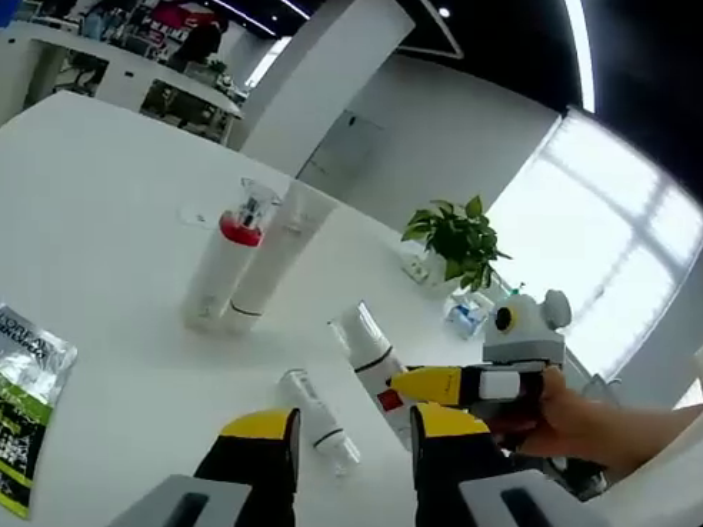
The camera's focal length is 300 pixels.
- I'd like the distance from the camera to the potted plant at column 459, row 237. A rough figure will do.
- Approximately 39 in
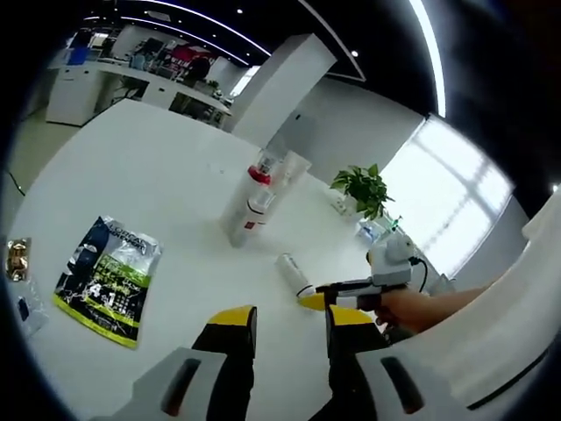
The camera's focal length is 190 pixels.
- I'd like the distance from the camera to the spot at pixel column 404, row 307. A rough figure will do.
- Approximately 8 in
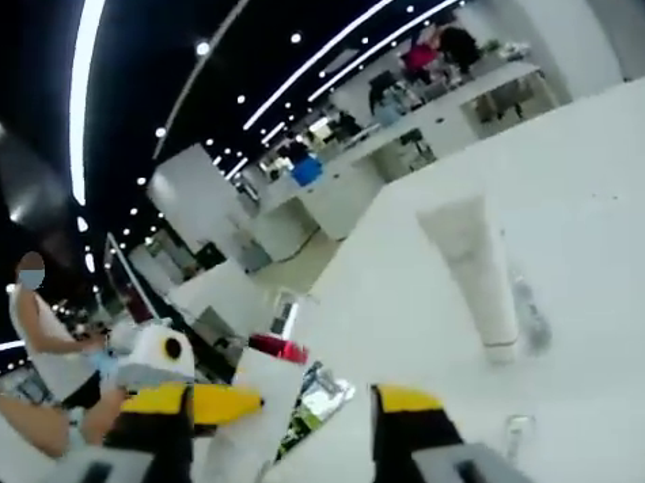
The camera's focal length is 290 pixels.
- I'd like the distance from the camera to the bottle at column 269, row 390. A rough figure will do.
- Approximately 6 in
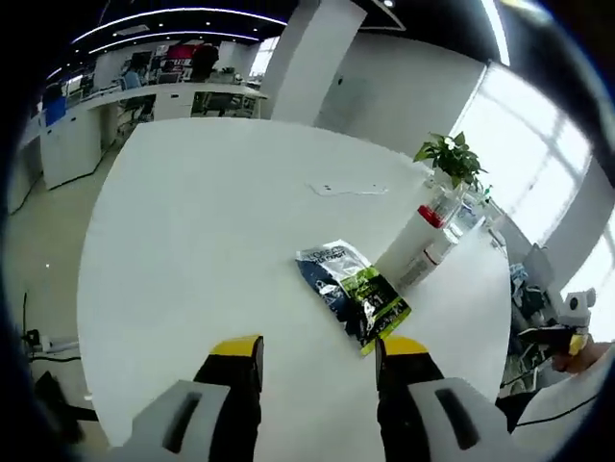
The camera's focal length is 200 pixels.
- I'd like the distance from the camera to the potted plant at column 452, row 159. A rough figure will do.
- Approximately 31 in
